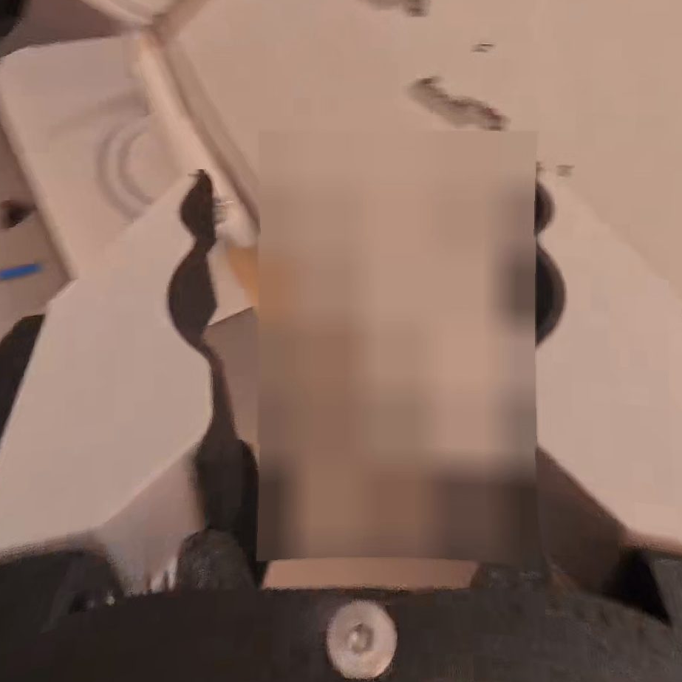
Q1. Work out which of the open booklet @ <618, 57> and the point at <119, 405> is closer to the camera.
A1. The point at <119, 405>.

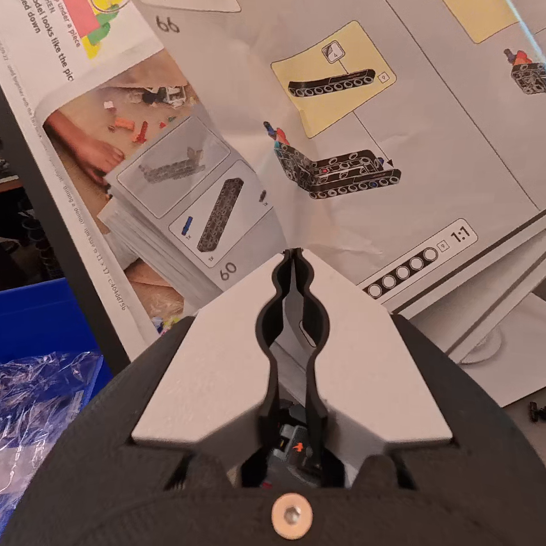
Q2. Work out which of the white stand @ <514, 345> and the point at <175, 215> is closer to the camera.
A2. The point at <175, 215>.

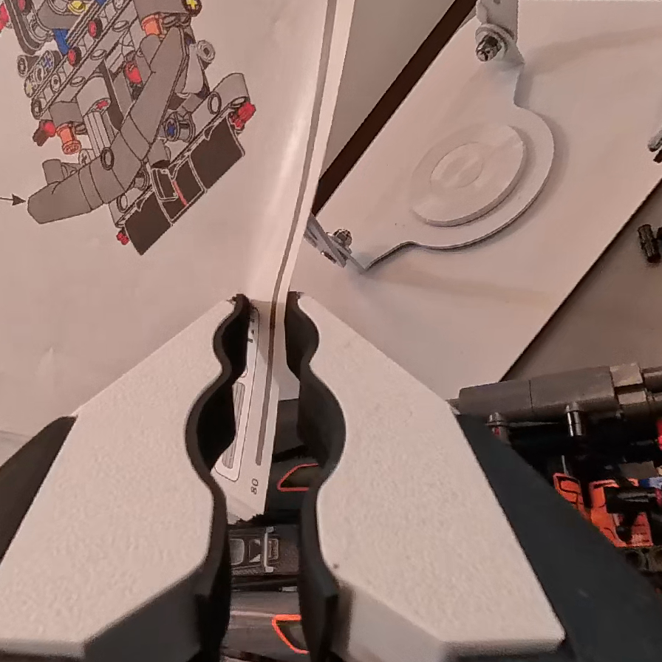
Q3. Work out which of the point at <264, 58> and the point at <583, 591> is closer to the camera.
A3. The point at <583, 591>.

